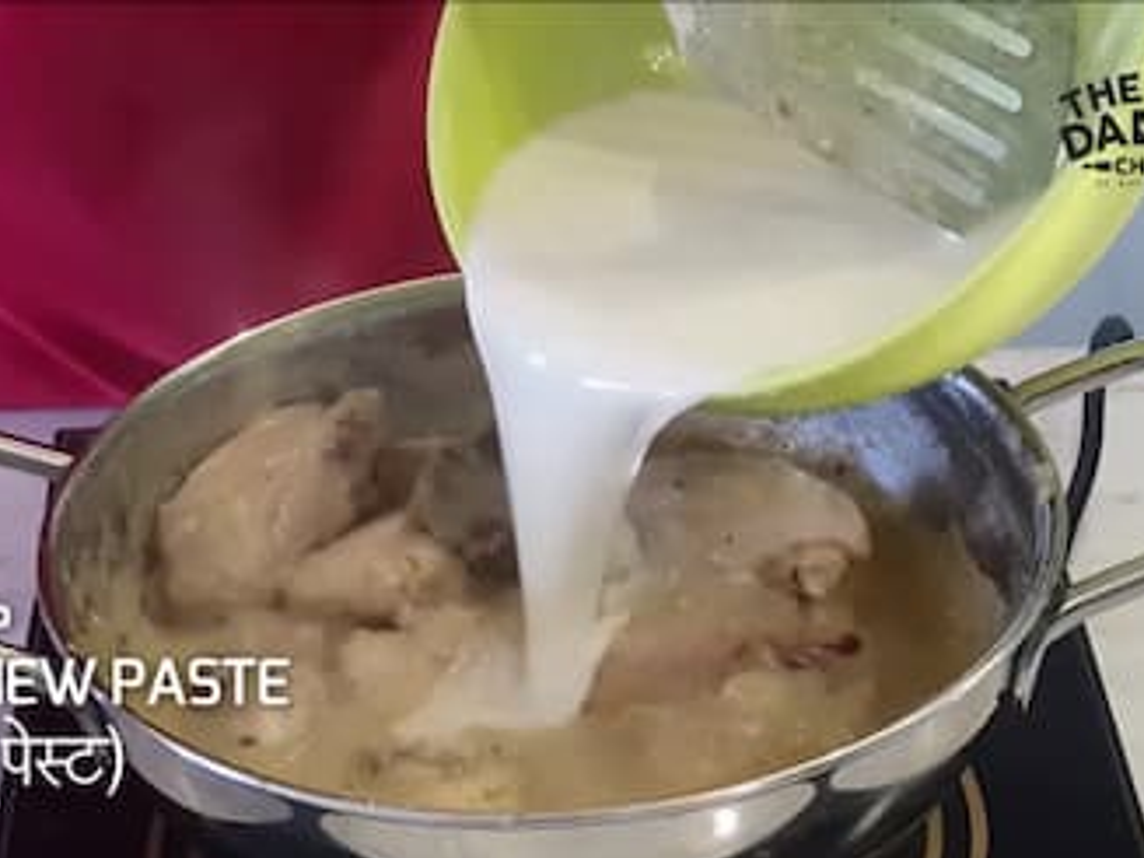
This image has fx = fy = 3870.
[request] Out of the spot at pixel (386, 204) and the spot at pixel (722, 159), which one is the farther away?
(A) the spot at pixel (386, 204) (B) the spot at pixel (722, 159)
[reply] (A) the spot at pixel (386, 204)
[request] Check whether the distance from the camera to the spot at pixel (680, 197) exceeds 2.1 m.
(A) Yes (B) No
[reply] (B) No
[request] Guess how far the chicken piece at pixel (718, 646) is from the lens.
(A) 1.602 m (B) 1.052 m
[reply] (B) 1.052 m
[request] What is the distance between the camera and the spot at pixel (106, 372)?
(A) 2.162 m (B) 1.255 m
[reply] (B) 1.255 m
